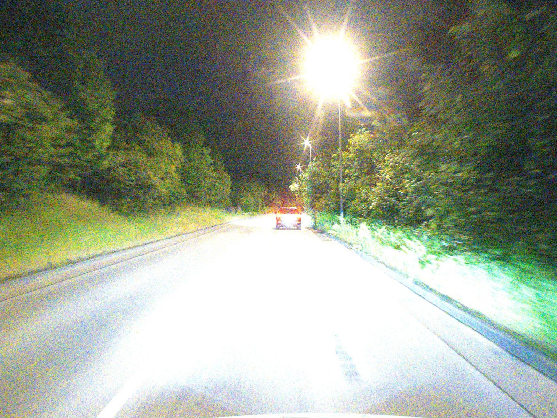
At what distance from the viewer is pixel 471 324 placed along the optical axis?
7.38 meters

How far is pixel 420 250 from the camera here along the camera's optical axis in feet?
37.4

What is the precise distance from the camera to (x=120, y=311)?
823 cm

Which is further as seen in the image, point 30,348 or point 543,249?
point 543,249

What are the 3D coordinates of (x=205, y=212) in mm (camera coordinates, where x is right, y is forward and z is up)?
(-6263, 48494, -307)

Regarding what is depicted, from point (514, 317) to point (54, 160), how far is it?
44.0 ft

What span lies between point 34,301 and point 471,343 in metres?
6.65

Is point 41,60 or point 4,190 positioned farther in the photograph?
point 41,60

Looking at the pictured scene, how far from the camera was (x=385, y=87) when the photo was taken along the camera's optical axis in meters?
38.9

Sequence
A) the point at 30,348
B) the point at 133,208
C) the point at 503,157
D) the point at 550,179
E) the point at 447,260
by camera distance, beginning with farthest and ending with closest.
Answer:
1. the point at 133,208
2. the point at 503,157
3. the point at 447,260
4. the point at 550,179
5. the point at 30,348

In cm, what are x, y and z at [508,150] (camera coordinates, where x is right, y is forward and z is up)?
(387, 934, 94)

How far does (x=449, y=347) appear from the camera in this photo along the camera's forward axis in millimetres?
6262

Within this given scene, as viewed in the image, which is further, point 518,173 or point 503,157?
point 503,157

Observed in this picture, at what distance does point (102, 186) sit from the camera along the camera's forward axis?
2410 cm

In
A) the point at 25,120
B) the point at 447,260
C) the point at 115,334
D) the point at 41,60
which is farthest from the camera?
the point at 41,60

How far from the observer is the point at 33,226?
1378 centimetres

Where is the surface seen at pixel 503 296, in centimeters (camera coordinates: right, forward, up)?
(276, 679, -102)

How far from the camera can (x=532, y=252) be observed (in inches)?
294

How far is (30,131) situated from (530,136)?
11736 mm

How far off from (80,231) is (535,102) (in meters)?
12.3

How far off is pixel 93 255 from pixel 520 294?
1193 cm

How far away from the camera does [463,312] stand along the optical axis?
774 centimetres

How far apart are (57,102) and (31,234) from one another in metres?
5.57
